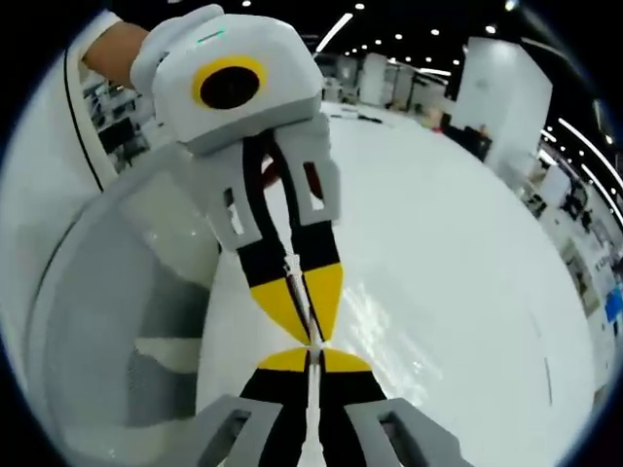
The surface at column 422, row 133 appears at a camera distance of 96 centimetres.
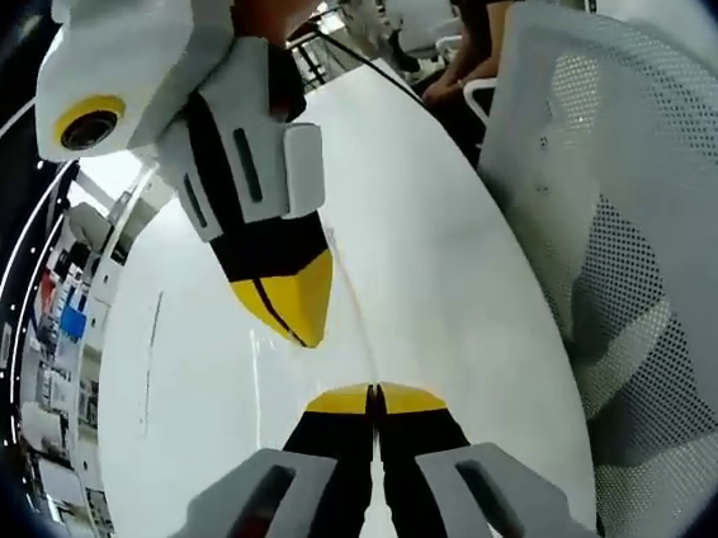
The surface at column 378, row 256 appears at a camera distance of 24 centimetres.
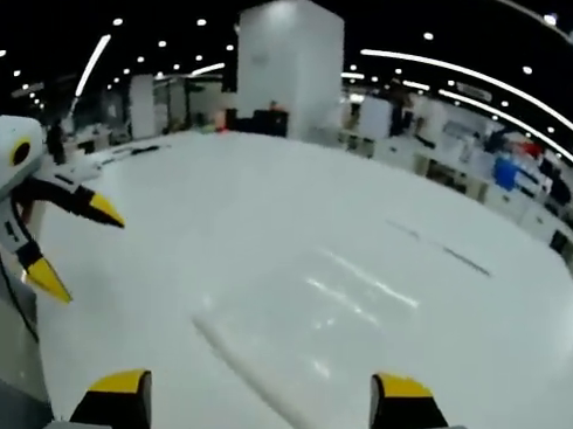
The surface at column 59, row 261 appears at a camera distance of 27 centimetres.
